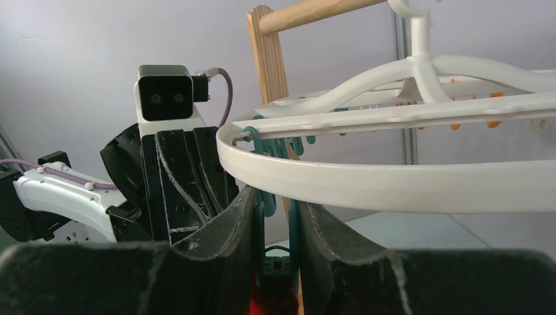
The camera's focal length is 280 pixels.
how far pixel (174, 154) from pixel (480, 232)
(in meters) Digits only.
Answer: 0.725
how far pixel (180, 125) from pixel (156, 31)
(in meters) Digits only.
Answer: 0.520
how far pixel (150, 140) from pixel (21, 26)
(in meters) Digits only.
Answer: 0.653
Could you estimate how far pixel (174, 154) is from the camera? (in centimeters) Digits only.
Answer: 20.9
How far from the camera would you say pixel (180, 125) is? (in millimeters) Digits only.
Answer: 241
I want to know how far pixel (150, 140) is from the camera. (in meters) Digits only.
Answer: 0.219
